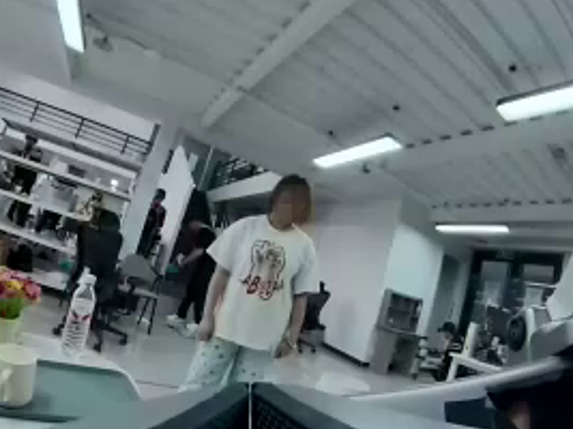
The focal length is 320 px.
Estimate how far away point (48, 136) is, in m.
3.500
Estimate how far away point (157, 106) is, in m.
4.188
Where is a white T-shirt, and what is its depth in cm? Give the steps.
Pixel: (269, 264)
Edge pixels: (262, 217), (262, 348)
Span in pixels = 348 - 217 = 131 px
Physical span ≈ 62.4 cm
Distance from the camera = focal length × physical span / span in pixels = 320 × 62.4 / 131 = 152.4 cm
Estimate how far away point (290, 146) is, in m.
4.491
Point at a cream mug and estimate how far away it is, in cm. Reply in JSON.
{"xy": [11, 380], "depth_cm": 44.8}
